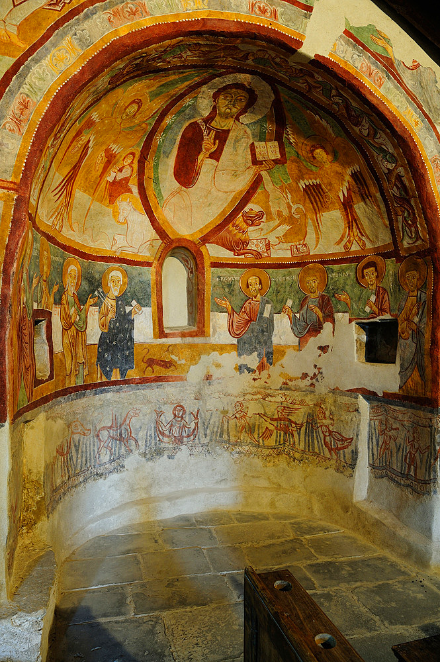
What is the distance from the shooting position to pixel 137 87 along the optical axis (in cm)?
520

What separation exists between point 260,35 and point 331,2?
2.39 feet

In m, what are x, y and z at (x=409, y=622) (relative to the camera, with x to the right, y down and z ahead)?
(1.81, 2.78, 4.46)

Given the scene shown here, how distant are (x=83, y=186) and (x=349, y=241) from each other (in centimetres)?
371

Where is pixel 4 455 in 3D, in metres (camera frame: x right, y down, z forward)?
(-1.78, 1.03, 3.86)

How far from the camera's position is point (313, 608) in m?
2.88

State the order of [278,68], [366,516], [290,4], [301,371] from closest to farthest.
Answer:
1. [290,4]
2. [278,68]
3. [366,516]
4. [301,371]

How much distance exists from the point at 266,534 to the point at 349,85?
18.2 ft

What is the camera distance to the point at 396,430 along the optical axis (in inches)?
237

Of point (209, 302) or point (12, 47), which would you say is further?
point (209, 302)

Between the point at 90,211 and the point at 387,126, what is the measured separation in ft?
12.3

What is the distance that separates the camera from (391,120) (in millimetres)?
4875

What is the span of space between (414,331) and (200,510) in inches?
160

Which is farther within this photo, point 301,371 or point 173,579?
point 301,371

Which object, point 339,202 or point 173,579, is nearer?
point 173,579

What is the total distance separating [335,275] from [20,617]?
218 inches

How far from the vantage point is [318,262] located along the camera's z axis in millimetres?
7125

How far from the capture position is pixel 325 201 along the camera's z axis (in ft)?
22.3

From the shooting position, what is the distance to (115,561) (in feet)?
18.2

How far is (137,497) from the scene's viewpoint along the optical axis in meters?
6.98

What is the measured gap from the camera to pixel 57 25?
3.72 m

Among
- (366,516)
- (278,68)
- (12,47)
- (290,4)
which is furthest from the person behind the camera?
(366,516)

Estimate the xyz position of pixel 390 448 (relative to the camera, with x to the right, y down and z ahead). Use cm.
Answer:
(223, 154, 613)
